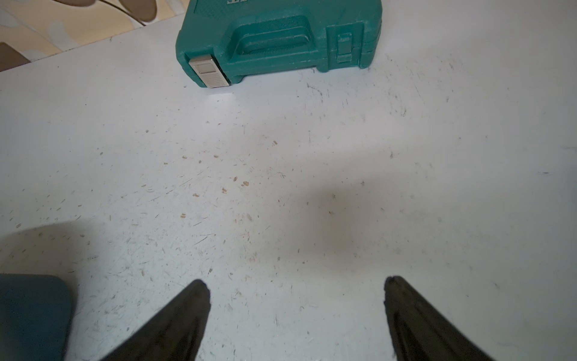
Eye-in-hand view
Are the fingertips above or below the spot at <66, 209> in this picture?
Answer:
below
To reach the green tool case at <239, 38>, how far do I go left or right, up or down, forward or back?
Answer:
7.5 cm left, 12.0 cm up and 23.8 cm forward
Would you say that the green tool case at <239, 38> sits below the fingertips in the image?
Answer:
no
